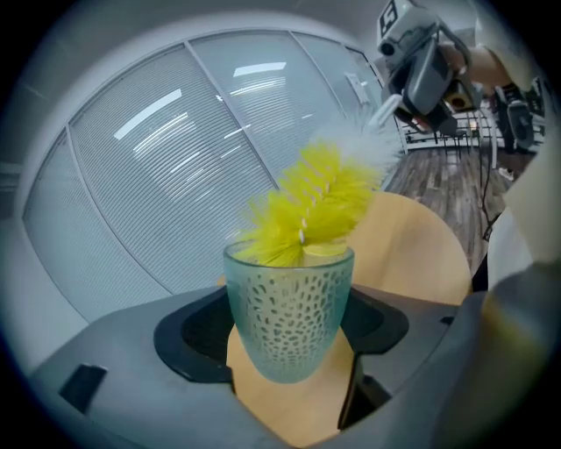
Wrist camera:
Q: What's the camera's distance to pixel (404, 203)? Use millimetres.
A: 386 mm.
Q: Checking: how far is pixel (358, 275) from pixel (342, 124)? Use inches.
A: 58.7 in.
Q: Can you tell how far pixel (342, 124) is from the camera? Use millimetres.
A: 1133 mm.
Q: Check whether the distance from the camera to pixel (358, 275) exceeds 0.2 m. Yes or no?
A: Yes.
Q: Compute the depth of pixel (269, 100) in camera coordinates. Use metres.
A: 0.777 m.
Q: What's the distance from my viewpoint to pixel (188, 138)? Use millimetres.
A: 610 mm.
